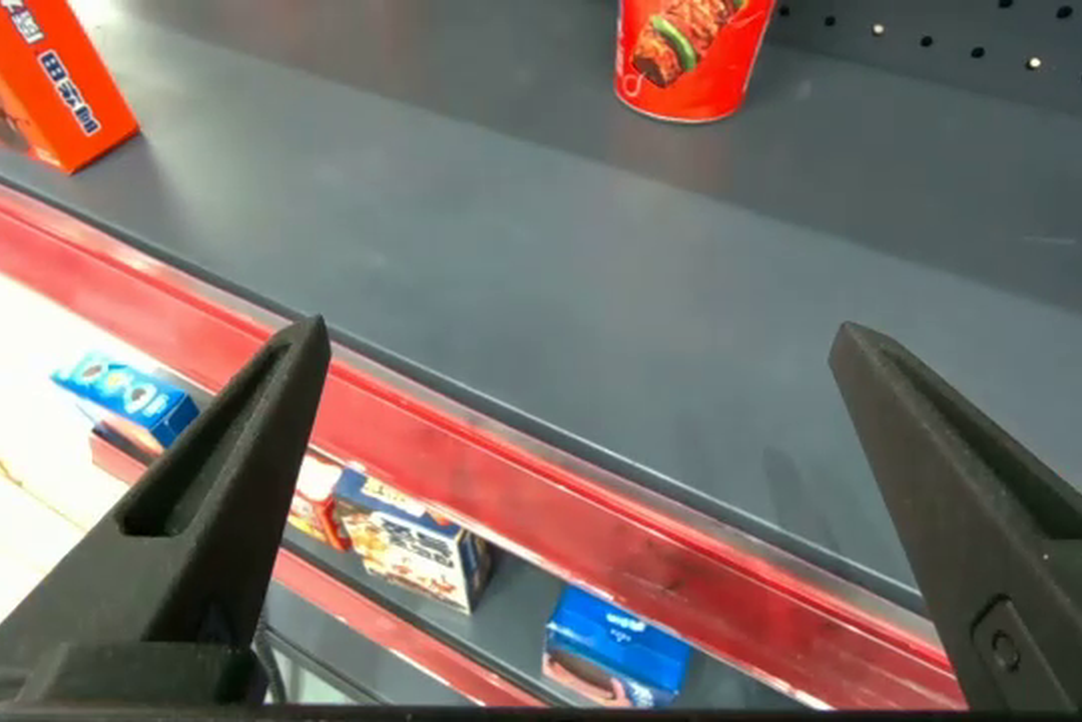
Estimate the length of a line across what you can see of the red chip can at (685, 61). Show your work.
Actual size ≈ 6.6 cm
Edge pixels: (616, 61), (752, 61)
Apparent size = 752 - 616 = 136 px
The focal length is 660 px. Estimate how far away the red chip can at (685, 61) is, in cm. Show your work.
Depth = focal length × actual size / apparent size = 660 × 6.6 / 136 = 32.0 cm
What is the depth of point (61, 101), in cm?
28.7
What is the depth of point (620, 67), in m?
0.336
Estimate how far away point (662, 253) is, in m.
0.280
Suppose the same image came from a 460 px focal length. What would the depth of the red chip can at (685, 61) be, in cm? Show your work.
Depth = focal length × actual size / apparent size = 460 × 6.6 / 136 = 22.3 cm
